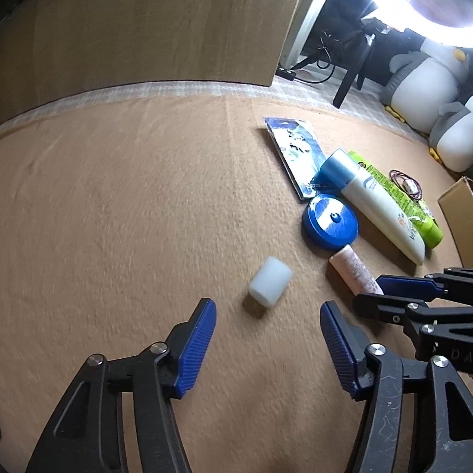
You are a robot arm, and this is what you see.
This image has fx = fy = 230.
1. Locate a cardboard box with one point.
(464,212)
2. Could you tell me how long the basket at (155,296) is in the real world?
not found
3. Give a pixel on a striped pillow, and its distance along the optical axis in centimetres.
no striped pillow in this image
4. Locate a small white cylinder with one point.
(269,281)
